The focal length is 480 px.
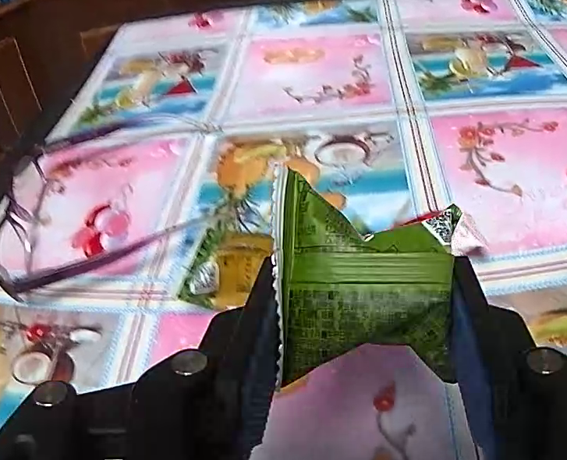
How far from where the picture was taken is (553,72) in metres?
0.327

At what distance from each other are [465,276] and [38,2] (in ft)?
4.447

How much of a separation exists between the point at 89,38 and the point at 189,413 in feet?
4.325

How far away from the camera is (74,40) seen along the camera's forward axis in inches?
45.89

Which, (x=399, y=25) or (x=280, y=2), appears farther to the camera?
(x=280, y=2)

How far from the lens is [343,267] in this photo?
0.108 metres

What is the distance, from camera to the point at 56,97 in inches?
17.03

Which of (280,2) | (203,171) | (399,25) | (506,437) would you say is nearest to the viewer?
(506,437)

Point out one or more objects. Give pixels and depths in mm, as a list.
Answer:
- bench (526,166): 253 mm
- green pack (370,283): 107 mm

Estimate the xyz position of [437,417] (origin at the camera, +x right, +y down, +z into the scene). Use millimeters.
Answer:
(55, 74, 167)

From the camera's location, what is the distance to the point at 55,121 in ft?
1.302

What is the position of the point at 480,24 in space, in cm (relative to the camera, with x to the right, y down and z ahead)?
(18.8, -19.7, 40.5)

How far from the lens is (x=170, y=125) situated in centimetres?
35.6

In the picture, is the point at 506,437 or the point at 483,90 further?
the point at 483,90

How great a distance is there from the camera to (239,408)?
8.1 centimetres

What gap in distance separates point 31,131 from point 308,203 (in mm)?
370

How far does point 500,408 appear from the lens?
0.072 m

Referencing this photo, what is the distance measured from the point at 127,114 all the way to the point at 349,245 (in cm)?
32.2
